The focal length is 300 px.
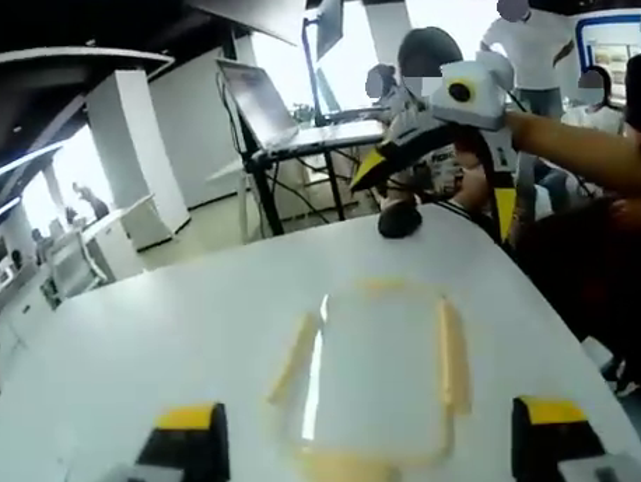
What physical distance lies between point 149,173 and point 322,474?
4172 millimetres

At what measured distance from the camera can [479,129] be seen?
0.845ft

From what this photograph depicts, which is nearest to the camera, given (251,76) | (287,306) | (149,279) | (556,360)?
(556,360)

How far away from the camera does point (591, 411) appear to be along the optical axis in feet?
0.386

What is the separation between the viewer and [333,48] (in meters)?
1.191

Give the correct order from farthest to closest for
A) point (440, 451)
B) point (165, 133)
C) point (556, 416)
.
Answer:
1. point (165, 133)
2. point (440, 451)
3. point (556, 416)

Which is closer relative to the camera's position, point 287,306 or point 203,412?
point 203,412

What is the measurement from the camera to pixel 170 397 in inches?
10.37

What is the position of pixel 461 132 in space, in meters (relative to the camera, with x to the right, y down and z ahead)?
(0.146, -0.121, 0.277)

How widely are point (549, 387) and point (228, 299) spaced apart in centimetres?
40.3

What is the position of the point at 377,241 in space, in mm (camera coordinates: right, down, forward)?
(85, 1, 441)

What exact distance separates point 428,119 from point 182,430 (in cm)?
33.0

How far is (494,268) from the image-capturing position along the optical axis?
30.5cm

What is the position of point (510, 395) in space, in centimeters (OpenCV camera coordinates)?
(13.9, 11.5, 16.5)

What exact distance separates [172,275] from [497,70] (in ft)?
2.079

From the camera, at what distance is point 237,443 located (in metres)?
0.199

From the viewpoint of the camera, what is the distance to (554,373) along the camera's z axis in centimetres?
16.2

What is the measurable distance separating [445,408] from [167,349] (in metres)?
0.345

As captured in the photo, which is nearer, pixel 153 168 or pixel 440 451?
pixel 440 451

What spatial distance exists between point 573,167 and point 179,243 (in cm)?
370.2

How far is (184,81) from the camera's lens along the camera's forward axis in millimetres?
3805

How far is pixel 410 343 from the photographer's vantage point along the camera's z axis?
248mm

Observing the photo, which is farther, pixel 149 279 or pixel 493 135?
pixel 149 279
